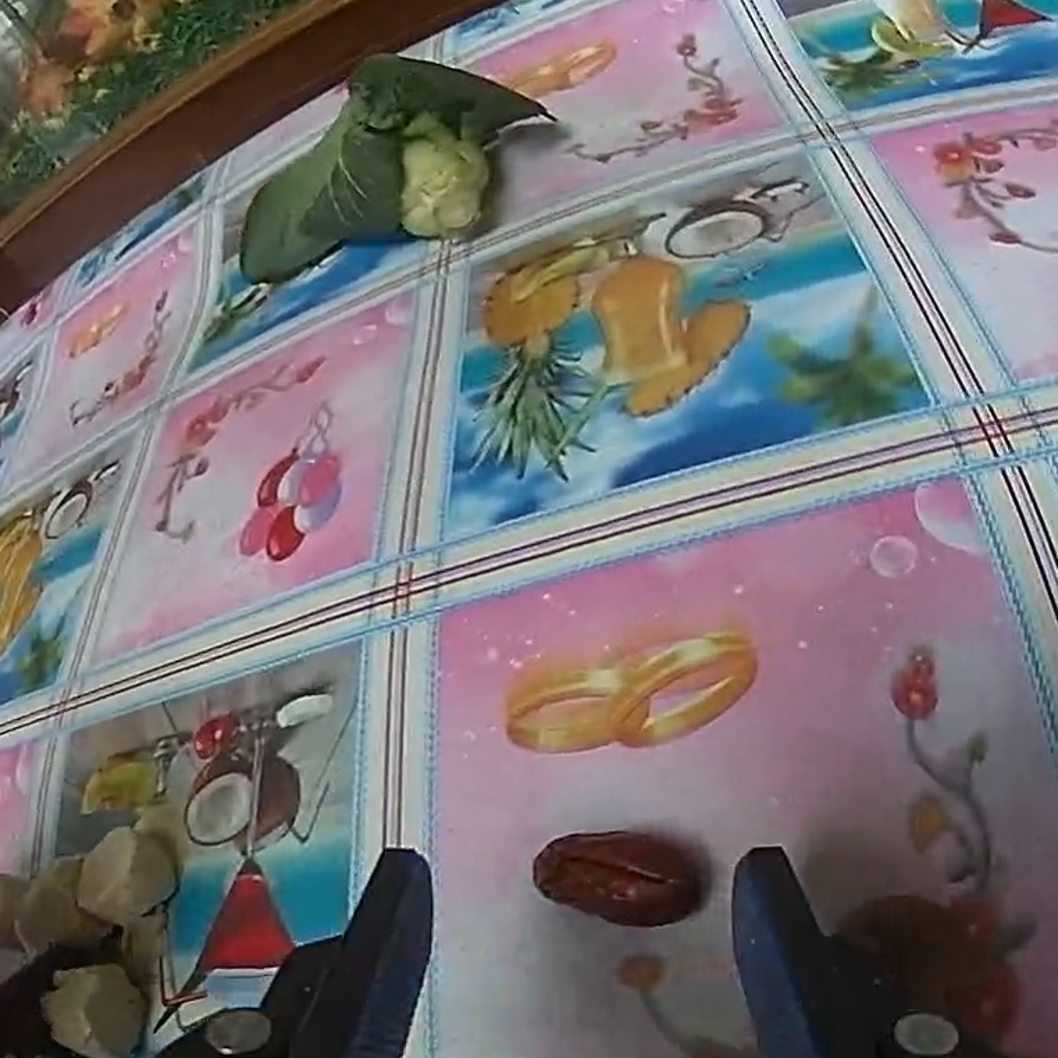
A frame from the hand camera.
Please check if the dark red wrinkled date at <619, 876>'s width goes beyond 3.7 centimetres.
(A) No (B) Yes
(A) No
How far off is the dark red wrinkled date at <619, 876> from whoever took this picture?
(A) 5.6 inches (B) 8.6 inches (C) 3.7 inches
(A) 5.6 inches
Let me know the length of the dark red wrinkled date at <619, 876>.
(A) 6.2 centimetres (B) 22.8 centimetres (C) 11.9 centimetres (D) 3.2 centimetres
(D) 3.2 centimetres
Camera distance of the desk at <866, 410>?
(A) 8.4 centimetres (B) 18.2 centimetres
(B) 18.2 centimetres
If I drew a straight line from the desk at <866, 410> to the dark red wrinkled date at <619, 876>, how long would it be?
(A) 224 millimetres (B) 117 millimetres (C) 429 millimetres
(B) 117 millimetres
